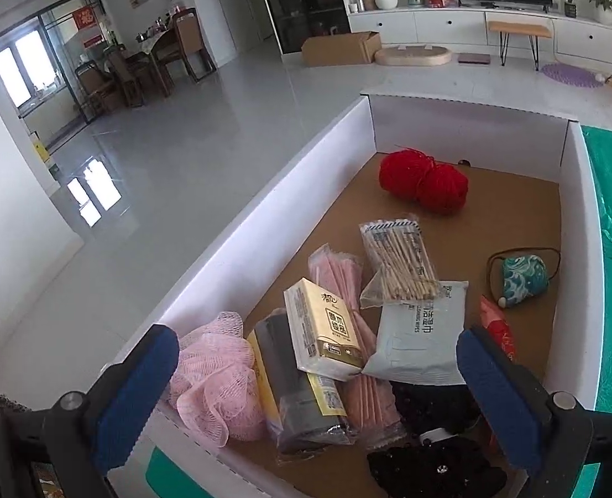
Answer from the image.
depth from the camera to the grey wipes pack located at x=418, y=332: 24.7 centimetres.
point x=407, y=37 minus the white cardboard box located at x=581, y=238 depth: 213.5 centimetres.
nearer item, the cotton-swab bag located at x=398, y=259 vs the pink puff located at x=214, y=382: The pink puff.
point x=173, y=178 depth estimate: 193.7 centimetres.
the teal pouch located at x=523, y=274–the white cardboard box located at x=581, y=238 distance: 7.5 centimetres.
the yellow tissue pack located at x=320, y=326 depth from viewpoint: 23.8 centimetres.
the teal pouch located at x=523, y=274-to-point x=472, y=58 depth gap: 178.7 centimetres.
